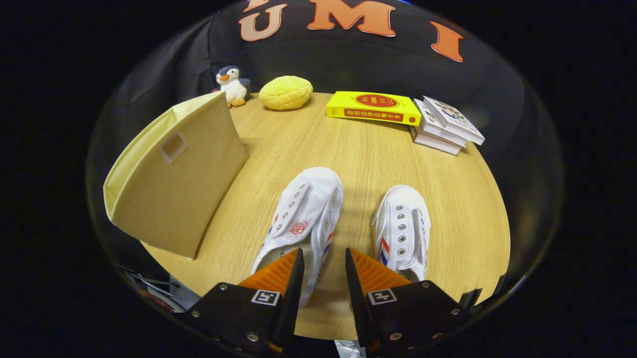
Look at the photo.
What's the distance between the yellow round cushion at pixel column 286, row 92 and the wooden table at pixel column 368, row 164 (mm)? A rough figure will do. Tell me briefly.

approx 328 millimetres

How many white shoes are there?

Two shoes

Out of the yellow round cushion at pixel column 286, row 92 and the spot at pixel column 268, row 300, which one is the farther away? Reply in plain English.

The yellow round cushion at pixel column 286, row 92, by depth.

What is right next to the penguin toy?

A rounded yellow object is right next to the penguin toy.

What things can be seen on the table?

There are white shoes, a tan box, a penguin toy, a rounded yellow object and some books on the table.

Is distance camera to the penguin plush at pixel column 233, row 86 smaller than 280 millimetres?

no

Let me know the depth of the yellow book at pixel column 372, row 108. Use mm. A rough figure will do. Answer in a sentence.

I'd say 367 millimetres.

